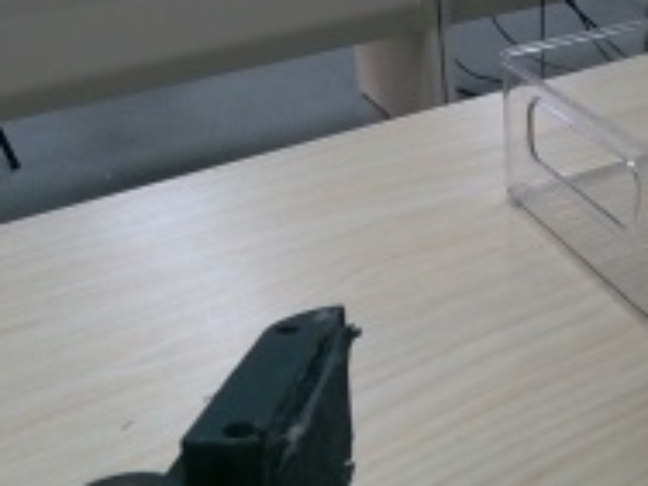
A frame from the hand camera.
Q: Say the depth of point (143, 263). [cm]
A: about 40cm
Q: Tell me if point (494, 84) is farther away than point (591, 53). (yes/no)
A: yes
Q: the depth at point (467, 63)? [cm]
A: about 221cm
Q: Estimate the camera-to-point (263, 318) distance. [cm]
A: about 34cm
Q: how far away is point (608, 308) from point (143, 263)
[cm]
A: about 23cm
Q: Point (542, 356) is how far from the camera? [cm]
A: about 29cm
